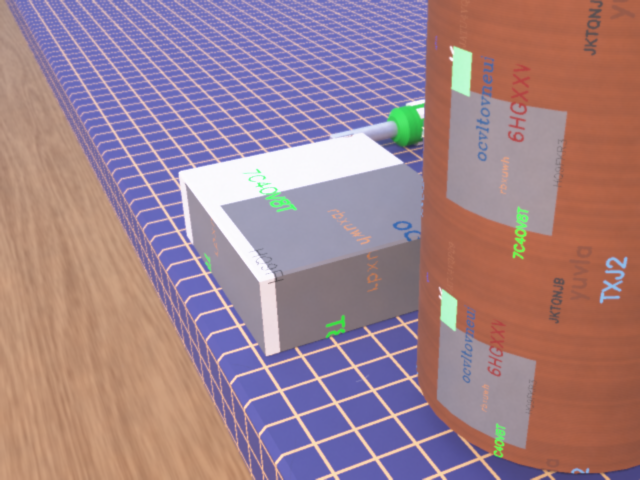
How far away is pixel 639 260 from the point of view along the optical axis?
156 mm

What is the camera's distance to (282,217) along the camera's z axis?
254 millimetres

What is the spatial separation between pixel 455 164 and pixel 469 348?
0.144 feet

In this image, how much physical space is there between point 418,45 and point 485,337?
1.188 feet

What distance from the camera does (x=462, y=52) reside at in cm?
15.5

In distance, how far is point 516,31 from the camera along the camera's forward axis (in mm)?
143

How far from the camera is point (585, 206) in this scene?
152mm

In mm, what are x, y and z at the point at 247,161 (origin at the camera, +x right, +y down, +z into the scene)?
(-27, -29, 292)

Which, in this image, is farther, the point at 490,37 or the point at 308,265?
the point at 308,265

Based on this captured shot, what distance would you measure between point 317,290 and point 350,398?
33mm

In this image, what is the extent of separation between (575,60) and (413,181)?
0.134 metres

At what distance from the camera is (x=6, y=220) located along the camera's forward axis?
1871mm

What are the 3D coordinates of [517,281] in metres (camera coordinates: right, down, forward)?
(0.041, 0.009, 0.166)

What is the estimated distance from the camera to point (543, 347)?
170mm

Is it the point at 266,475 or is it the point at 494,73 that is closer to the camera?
the point at 494,73

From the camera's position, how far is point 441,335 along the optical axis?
0.191 metres

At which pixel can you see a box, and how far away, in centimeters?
(309,237), 24.2 centimeters

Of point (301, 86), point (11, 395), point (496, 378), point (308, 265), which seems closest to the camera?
point (496, 378)
